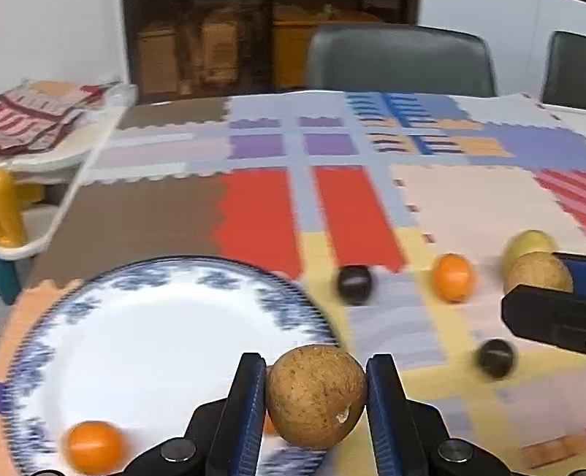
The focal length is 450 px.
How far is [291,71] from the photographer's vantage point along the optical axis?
1281mm

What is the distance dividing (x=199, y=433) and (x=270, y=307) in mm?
217

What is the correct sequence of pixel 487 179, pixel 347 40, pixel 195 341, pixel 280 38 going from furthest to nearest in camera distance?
pixel 280 38 > pixel 347 40 > pixel 487 179 > pixel 195 341

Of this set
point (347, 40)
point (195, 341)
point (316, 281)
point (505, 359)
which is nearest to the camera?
point (505, 359)

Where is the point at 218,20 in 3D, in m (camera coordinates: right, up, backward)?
(-0.236, 0.677, -1.273)

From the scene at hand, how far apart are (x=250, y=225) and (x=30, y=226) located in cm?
110.4

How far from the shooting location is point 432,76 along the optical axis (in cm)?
75.5

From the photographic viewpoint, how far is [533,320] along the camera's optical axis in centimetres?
13.6

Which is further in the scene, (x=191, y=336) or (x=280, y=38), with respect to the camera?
(x=280, y=38)

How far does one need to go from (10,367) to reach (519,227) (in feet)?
1.494

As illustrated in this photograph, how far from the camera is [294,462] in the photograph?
212 millimetres

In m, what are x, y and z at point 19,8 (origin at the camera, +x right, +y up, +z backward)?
(-1.015, 0.850, -1.271)

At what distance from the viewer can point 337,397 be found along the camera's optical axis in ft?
0.362

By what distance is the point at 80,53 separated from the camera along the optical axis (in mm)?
1428

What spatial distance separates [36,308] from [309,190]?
28.1 centimetres

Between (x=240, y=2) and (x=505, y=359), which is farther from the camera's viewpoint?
(x=240, y=2)

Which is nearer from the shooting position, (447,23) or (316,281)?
(316,281)

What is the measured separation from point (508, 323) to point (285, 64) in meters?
1.253

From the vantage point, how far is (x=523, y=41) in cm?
115.2

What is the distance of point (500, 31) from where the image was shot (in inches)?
44.63

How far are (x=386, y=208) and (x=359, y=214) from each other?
0.030 metres

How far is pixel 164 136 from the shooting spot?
1.858 feet

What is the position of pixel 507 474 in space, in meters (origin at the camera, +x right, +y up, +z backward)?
(0.040, -0.044, -0.068)
